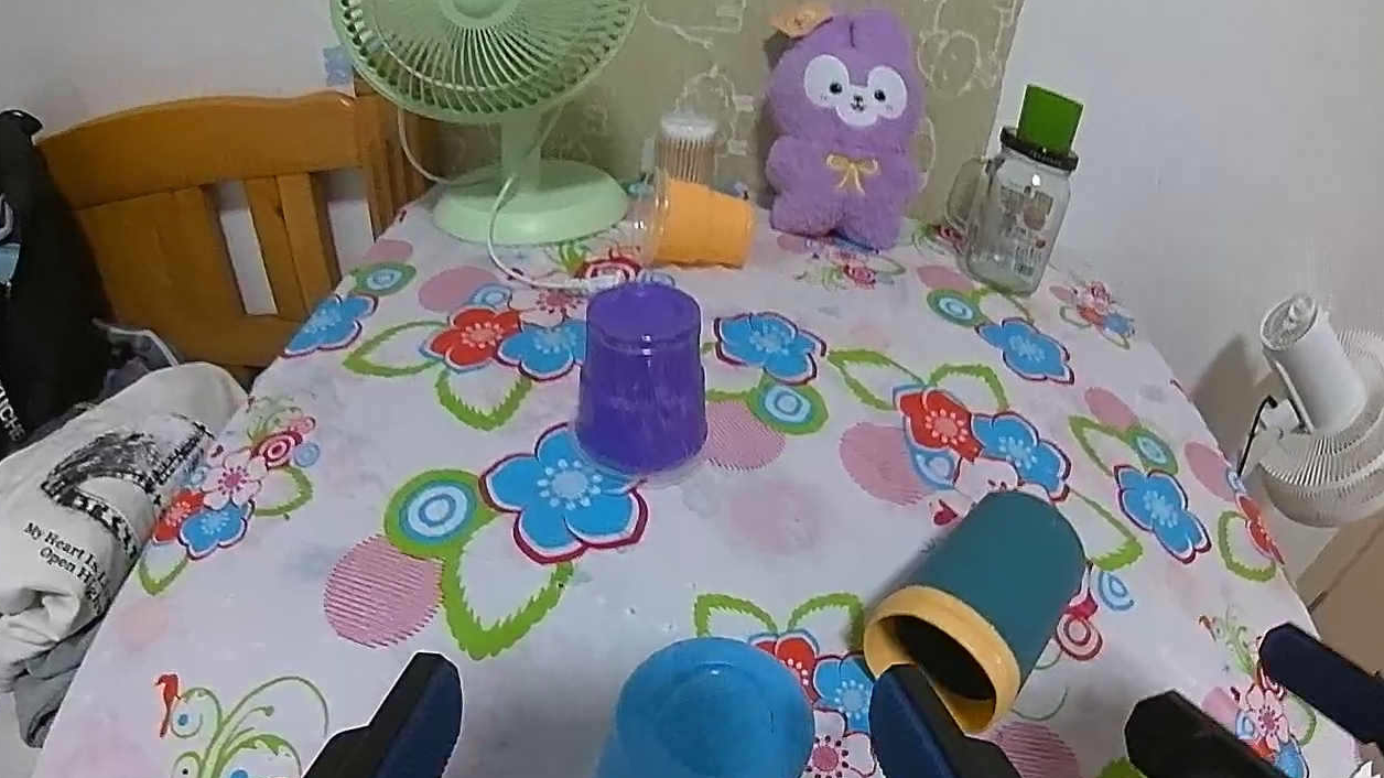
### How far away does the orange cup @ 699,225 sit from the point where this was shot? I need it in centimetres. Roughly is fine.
47 cm.

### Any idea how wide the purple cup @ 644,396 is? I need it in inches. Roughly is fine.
Around 2 in, I'd say.

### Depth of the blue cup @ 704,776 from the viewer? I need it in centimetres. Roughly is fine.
It's 16 cm away.

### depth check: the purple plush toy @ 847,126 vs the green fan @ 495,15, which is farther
I'd go with the purple plush toy.

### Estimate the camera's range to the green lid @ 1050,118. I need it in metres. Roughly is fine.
Roughly 0.43 m from the viewpoint.

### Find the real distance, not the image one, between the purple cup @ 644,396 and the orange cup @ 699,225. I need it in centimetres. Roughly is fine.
Approximately 22 cm.

